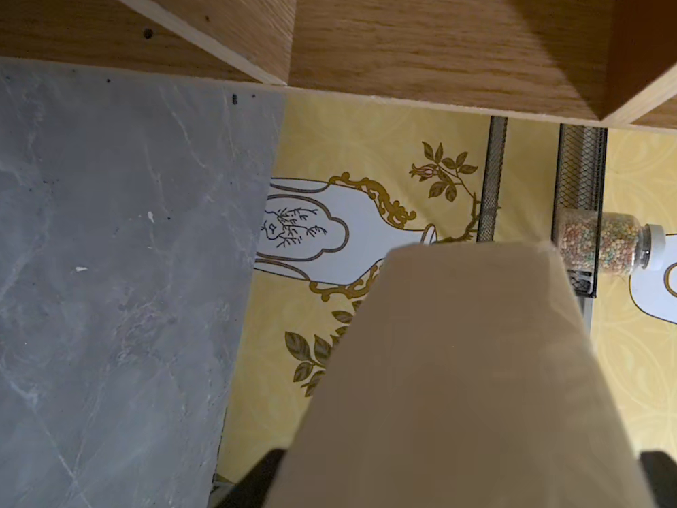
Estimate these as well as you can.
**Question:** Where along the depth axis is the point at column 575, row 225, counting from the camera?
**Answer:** It's 17.1 inches away.

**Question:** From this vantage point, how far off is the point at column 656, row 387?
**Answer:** Roughly 19.8 inches from the viewpoint.

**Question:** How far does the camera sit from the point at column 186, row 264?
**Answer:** It's roughly 18.6 inches from the lens.

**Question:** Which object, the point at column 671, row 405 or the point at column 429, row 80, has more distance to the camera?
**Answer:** the point at column 671, row 405

